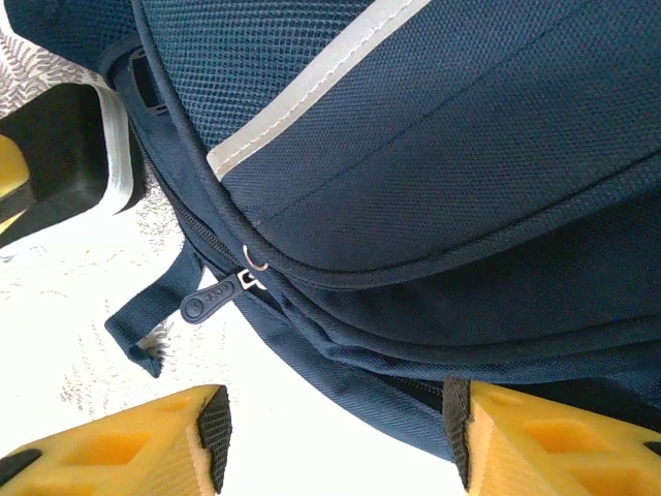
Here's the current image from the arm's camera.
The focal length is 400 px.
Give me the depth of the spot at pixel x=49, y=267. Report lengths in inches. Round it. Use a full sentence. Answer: From the viewpoint of this photo, the spot at pixel x=49, y=267 is 11 in away.
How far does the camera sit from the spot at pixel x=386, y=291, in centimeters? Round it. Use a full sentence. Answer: From where the picture was taken, the spot at pixel x=386, y=291 is about 12 cm away.
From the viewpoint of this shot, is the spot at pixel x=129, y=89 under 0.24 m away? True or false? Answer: True
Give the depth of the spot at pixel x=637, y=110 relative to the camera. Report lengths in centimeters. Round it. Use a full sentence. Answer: The spot at pixel x=637, y=110 lies at roughly 8 cm from the camera.
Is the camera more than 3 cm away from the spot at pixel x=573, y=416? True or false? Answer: True
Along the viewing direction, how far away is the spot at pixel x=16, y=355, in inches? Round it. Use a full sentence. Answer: From where the picture was taken, the spot at pixel x=16, y=355 is about 12 in away.
